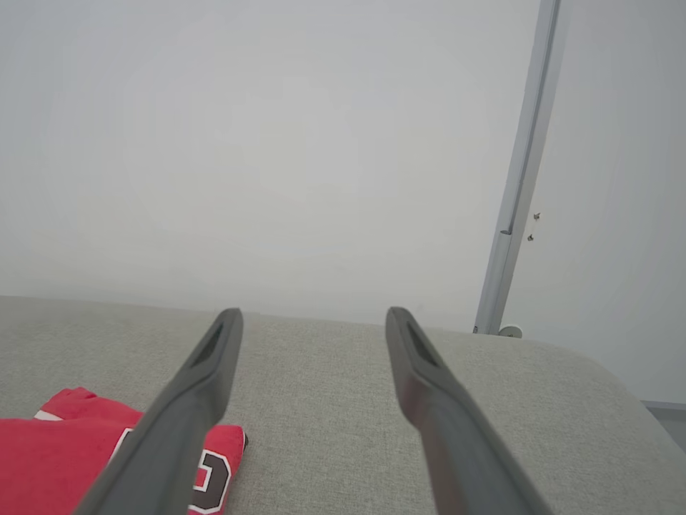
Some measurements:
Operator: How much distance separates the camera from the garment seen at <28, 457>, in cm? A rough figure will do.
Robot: ~22 cm.
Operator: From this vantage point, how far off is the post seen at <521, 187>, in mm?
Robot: ~596 mm.
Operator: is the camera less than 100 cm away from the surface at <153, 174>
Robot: Yes.
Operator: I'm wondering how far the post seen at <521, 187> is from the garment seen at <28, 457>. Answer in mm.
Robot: ~676 mm.
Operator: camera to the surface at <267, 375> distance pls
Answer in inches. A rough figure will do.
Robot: ~15 in.
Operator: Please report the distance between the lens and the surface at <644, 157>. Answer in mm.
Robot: ~610 mm.
